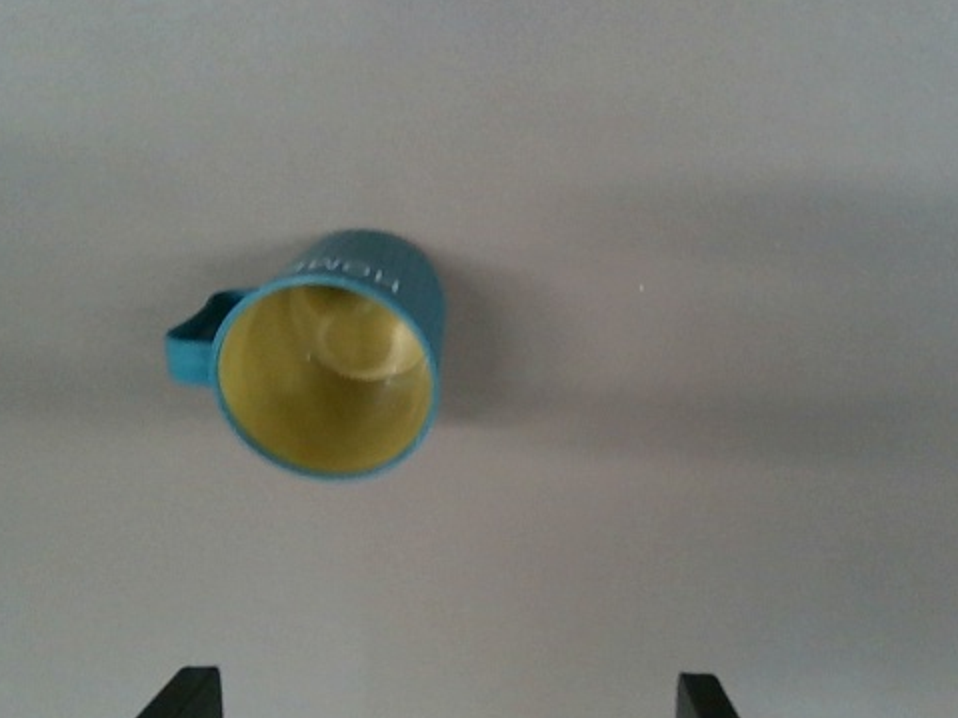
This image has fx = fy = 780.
<question>Pushing it toward the image centre, which direction does the cup at x=317, y=359 go: left or right? Return JSON.</question>
<answer>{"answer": "right"}</answer>
<question>Counting everything to the gripper's left as seen by the camera, is the cup at x=317, y=359 one of the things counted? Return JSON.</question>
<answer>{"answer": "yes"}</answer>
